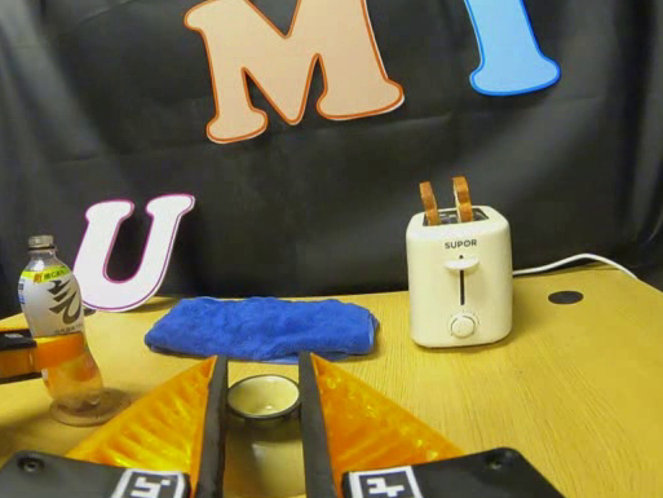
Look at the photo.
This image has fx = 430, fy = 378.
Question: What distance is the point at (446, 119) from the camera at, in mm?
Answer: 668mm

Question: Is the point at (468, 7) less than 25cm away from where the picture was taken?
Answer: no

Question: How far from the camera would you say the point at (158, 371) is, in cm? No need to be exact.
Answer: 51cm

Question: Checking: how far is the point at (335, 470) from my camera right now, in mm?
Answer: 89mm

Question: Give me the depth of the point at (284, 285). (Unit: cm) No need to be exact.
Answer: 81cm

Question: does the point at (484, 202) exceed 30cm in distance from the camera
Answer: yes

